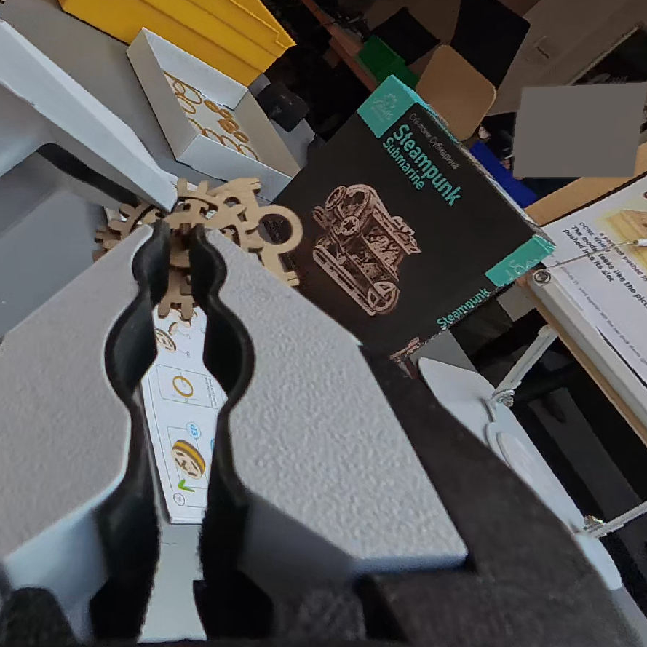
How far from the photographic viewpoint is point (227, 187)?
0.539 ft

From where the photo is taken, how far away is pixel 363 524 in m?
0.072

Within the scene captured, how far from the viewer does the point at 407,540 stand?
72 mm

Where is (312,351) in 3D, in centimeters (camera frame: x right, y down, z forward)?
(-0.3, 0.4, 9.6)

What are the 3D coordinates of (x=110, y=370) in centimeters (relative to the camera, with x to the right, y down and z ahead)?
(-3.4, 0.7, 8.6)

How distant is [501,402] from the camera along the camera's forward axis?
2.218 ft

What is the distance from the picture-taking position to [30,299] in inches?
10.87

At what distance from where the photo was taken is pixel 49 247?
0.309m

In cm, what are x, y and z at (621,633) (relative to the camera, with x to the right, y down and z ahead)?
(2.7, 3.0, 6.9)

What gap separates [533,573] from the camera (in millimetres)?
72

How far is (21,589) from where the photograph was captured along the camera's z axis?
0.193ft

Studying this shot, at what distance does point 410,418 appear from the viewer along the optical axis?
0.088 metres
